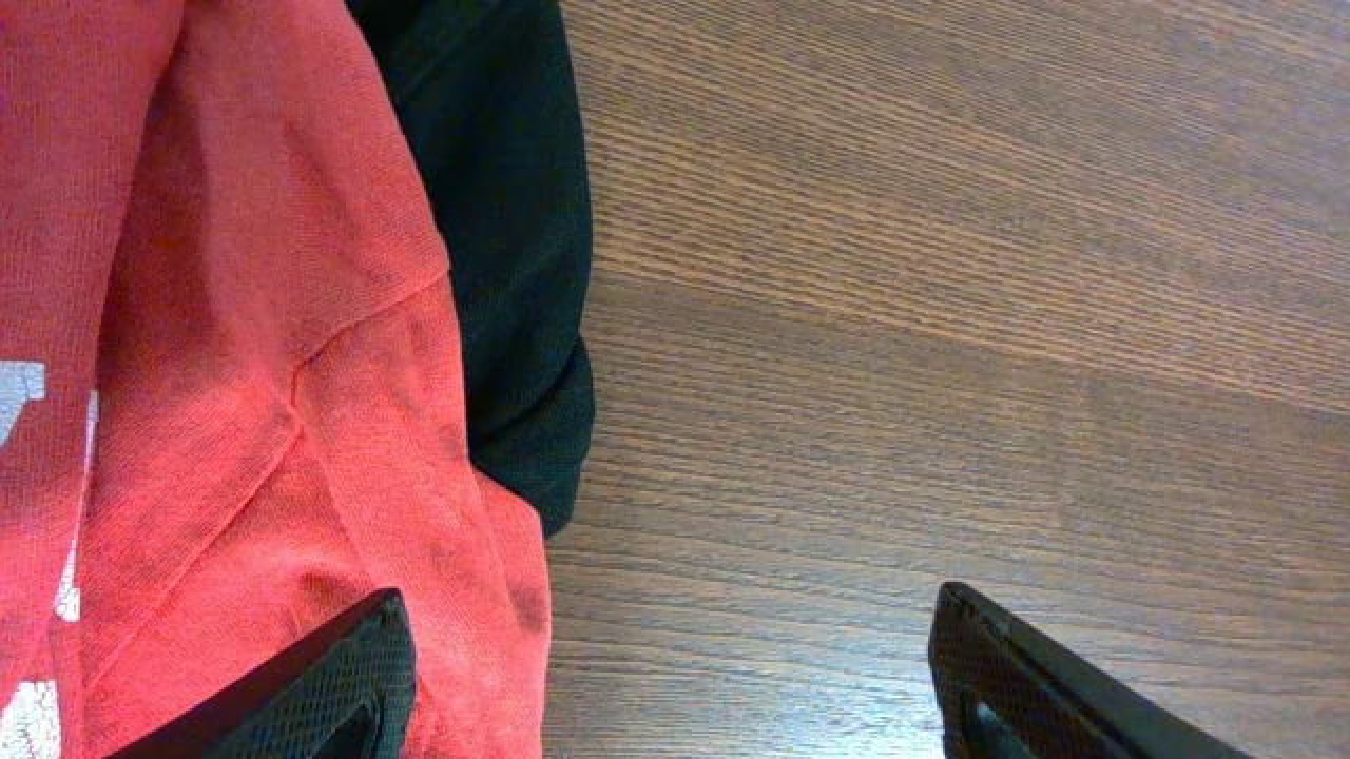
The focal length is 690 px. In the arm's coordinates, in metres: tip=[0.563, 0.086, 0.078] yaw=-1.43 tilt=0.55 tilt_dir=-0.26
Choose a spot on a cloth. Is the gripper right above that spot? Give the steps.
Cloth: pixel (241, 483)
Where the gripper would land: (596, 524)
Gap right in the picture ≈ -0.073 m
Gap up in the picture ≈ 0.014 m
Picture right, in the arm's axes = (cos(yaw), sin(yaw)) = (cos(-1.43), sin(-1.43)) = (0.140, -0.990)
Picture up, in the arm's axes = (-sin(yaw), cos(yaw)) = (0.990, 0.140)
Move = gap right · picture right + gap up · picture up = -0.073 · (0.140, -0.990) + 0.014 · (0.990, 0.140) = (0.004, 0.074) m
Target = tip + move = (0.563, 0.086) + (0.004, 0.074) = (0.567, 0.160) m
Length of the move = √(0.004² + 0.074²) = 0.074 m
Lined up (within 0.02 m)? 0.074 ≥ 0.02, so no
